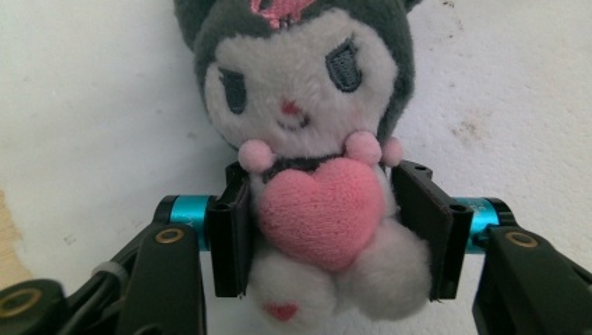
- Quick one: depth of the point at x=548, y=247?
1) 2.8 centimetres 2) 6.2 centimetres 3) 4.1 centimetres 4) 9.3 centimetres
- 2) 6.2 centimetres
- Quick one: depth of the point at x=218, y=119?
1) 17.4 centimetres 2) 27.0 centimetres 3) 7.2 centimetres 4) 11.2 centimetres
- 3) 7.2 centimetres
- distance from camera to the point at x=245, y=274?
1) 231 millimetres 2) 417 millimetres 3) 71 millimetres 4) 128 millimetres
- 3) 71 millimetres
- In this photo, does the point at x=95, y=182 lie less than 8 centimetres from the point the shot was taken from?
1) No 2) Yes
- 1) No
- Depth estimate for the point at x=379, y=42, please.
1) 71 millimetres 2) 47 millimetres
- 1) 71 millimetres
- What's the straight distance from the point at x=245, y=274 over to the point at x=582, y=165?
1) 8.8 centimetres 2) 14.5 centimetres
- 2) 14.5 centimetres
